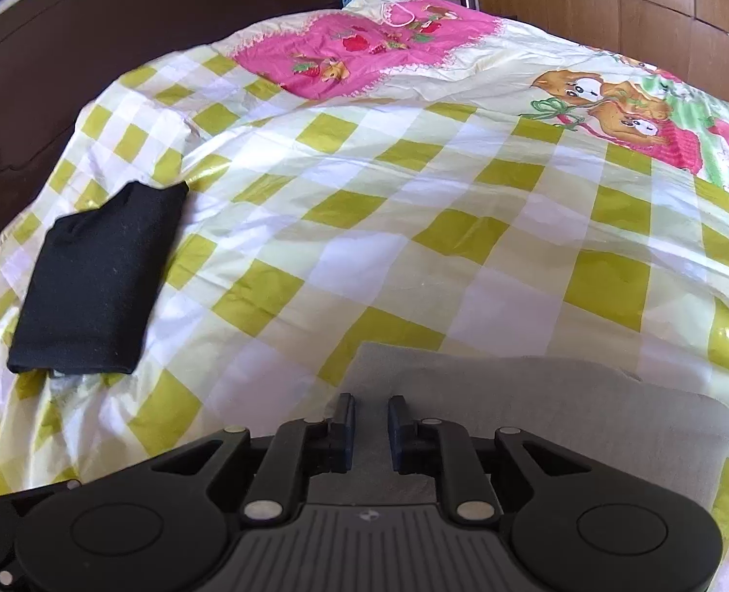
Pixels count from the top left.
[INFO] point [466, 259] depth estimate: 23.5 centimetres
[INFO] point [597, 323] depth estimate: 18.3 centimetres
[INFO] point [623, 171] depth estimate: 28.8 centimetres
